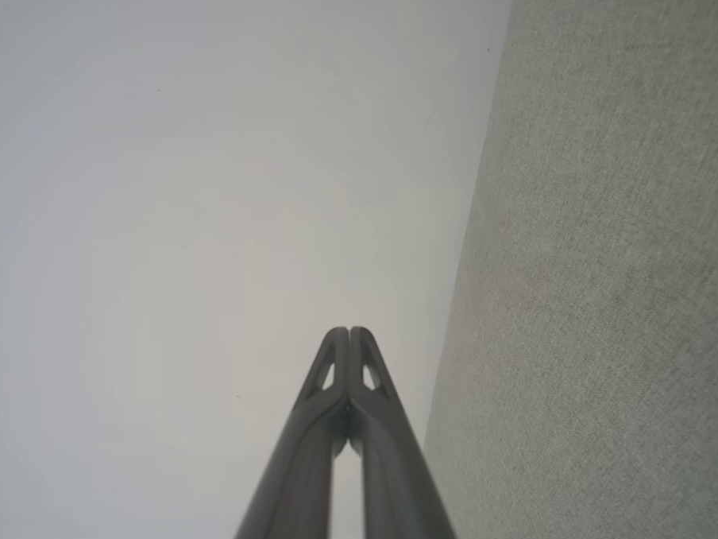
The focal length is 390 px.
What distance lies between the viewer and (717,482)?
0.128 m

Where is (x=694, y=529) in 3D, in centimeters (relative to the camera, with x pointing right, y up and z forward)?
(11.8, -9.1, 13.6)

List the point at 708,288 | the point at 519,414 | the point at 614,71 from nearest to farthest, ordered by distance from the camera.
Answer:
the point at 708,288, the point at 614,71, the point at 519,414

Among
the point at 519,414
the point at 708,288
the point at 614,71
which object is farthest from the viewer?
the point at 519,414

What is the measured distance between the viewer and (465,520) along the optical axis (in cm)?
36.2

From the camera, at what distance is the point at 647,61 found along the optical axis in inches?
6.26

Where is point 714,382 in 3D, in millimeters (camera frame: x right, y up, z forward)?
(117, -37, 130)

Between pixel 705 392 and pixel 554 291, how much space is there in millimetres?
94

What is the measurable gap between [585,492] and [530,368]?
72mm

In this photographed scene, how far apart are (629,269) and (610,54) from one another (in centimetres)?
10.0

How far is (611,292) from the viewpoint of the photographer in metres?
0.177

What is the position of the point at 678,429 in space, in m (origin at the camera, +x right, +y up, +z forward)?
(0.116, -0.058, 0.143)

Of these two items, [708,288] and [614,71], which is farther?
[614,71]

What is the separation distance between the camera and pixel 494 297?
30.7cm

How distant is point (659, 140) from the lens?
0.153 meters

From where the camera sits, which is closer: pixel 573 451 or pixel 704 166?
pixel 704 166

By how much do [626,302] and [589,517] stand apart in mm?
107

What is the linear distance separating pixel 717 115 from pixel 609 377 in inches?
4.36

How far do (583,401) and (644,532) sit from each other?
0.186ft

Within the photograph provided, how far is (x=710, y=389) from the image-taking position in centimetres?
13.2

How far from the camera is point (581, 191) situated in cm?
20.1

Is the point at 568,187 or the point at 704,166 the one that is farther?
the point at 568,187

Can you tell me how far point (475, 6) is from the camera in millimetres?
469
